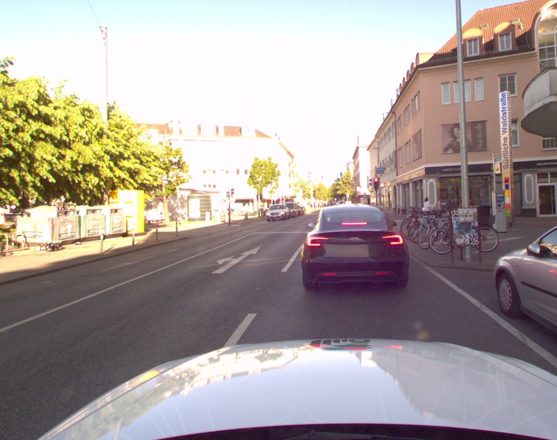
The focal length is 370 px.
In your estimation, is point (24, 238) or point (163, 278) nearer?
point (163, 278)

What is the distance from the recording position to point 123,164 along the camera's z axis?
68.5 ft

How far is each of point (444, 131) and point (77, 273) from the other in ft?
77.4

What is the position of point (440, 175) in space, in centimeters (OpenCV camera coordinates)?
(1191, -320, 2524)

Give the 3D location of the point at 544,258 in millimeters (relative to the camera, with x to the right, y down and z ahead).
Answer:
(2795, 406, 3510)

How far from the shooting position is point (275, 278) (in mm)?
7705

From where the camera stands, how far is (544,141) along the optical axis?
21.9 m

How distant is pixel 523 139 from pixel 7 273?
88.3ft

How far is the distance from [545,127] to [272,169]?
4502 cm

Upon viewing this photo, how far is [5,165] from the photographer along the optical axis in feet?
50.4

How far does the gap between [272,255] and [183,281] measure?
3.44 metres

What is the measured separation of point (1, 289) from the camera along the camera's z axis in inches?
352

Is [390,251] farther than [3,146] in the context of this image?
No

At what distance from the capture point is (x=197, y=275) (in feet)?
27.5

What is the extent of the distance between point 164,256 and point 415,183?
2411 cm

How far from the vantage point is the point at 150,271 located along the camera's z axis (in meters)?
9.72

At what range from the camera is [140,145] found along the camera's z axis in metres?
22.6

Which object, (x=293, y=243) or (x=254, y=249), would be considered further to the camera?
(x=293, y=243)

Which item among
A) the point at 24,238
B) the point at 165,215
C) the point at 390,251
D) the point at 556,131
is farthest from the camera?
the point at 165,215

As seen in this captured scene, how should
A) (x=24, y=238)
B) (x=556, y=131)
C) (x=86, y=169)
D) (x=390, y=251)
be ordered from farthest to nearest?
(x=86, y=169) → (x=24, y=238) → (x=556, y=131) → (x=390, y=251)

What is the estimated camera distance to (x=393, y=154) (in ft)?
132

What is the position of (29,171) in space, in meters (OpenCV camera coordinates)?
(-9.61, -1.95, 16.32)

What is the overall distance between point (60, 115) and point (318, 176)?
49804 mm
